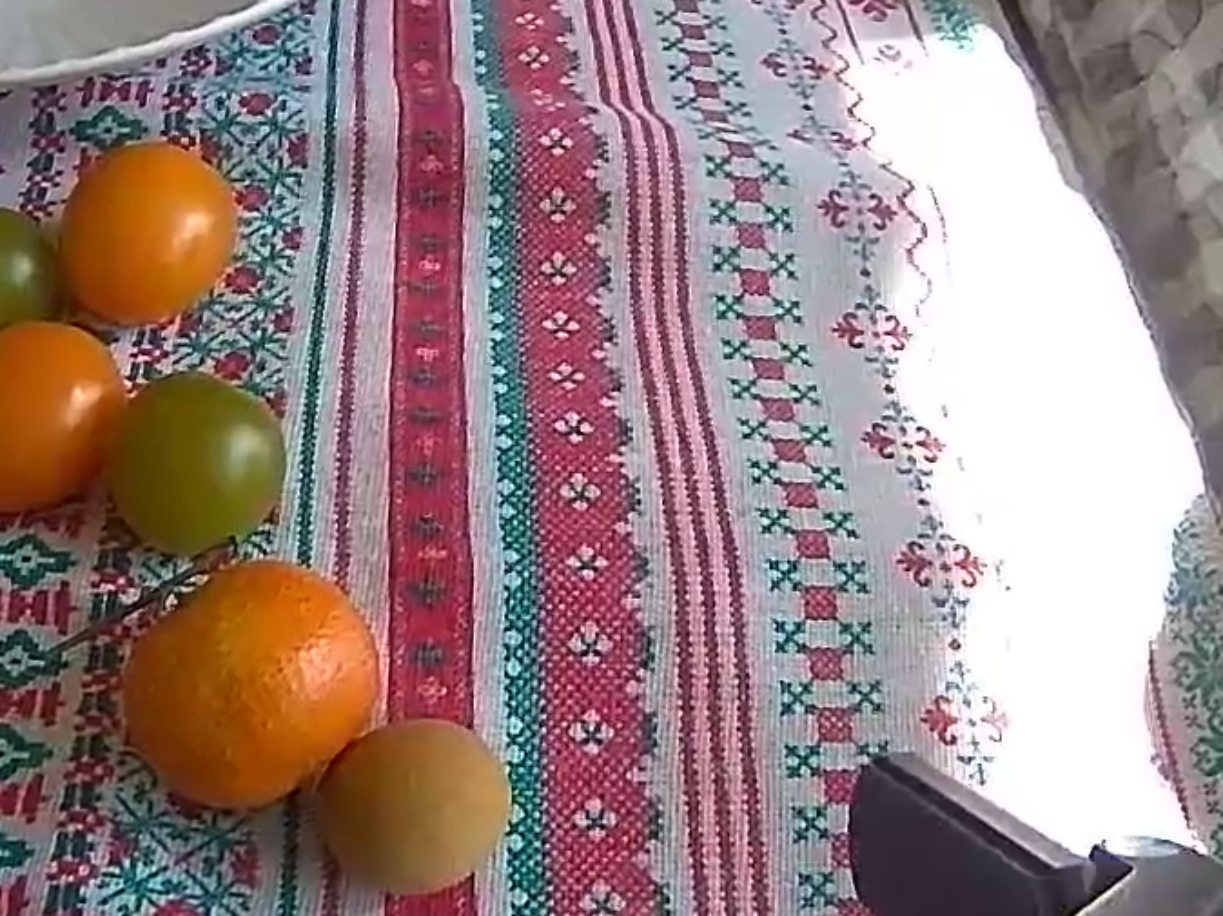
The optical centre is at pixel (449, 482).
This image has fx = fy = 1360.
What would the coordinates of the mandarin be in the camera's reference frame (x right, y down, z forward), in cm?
(-2.2, 3.2, 18.4)
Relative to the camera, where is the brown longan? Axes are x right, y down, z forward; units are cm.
(0.0, 4.9, 18.5)
